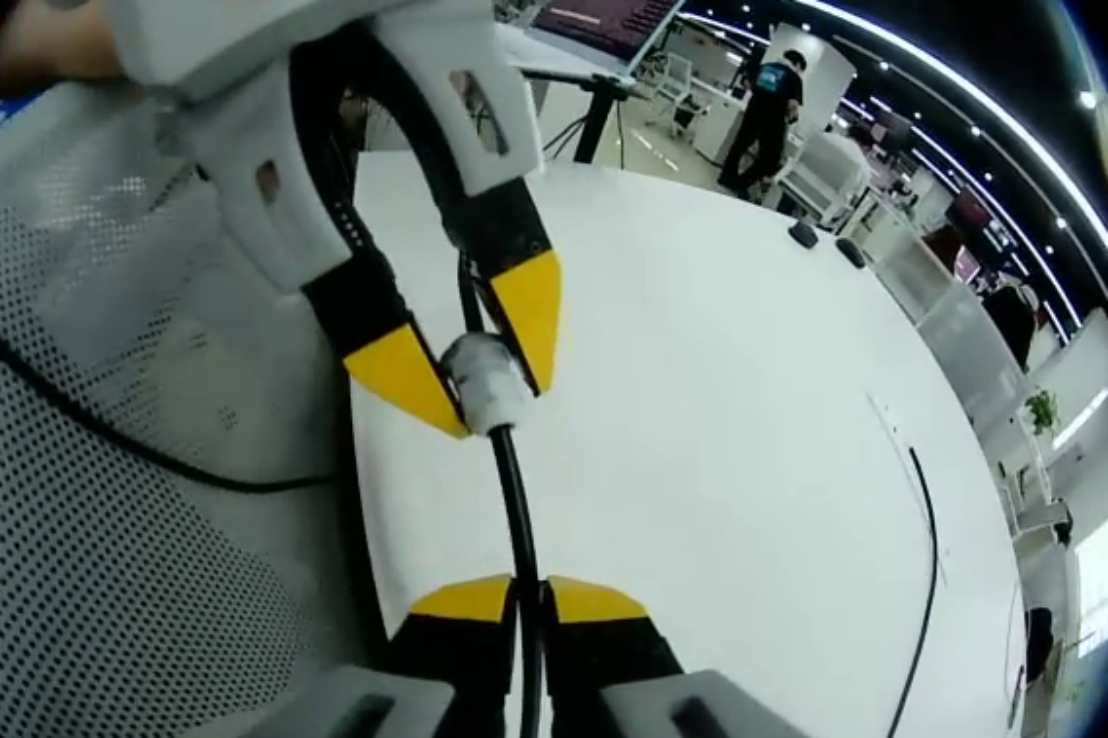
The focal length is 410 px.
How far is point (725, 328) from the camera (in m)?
0.382
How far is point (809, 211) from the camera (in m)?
2.144
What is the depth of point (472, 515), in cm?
21.4
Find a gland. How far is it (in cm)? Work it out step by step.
Pixel: (481, 380)
Edge pixels: (456, 392), (518, 367)
Span in the image = √((518 − 456)² + (392 − 367)²) = 67 px
Physical span ≈ 2.0 cm
Depth = focal length × physical span ÷ span in the image = 410 × 2.0 ÷ 67 = 12.2 cm
